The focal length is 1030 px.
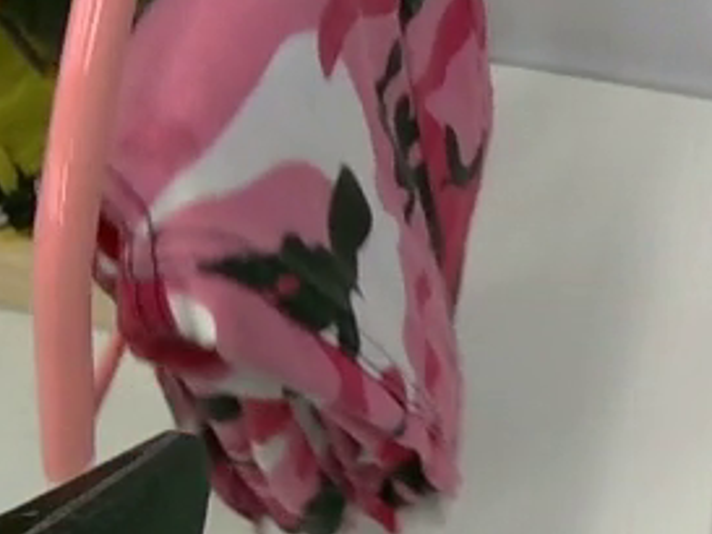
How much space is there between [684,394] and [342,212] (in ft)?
1.198

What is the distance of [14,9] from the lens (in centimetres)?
42.4

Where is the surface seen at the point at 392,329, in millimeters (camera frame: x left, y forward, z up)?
(-11, 284, -17)

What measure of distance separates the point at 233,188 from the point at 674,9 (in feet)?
2.036

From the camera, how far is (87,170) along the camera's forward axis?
201mm

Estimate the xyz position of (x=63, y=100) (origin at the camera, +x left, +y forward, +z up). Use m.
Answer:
(0.052, 0.199, 0.030)

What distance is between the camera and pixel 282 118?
255 mm

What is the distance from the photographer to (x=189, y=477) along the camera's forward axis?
0.480 ft

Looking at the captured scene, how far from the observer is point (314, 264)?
253mm

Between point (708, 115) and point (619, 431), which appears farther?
point (708, 115)

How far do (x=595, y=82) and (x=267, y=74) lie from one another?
23.15 inches

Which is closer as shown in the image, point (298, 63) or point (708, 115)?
point (298, 63)

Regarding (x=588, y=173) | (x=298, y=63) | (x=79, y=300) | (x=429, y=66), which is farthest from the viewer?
(x=588, y=173)

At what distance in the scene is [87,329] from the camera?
0.694ft

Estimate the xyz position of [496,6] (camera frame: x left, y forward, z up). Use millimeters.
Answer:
(-114, 821, 209)

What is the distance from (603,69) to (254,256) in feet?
2.127

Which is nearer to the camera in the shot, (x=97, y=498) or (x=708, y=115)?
(x=97, y=498)

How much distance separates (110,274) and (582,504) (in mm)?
366

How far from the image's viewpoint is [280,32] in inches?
10.32

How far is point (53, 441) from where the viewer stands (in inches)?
8.46

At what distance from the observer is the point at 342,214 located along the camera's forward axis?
270mm

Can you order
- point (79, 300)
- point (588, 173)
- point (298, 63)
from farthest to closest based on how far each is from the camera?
point (588, 173) → point (298, 63) → point (79, 300)

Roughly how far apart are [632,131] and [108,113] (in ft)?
1.985
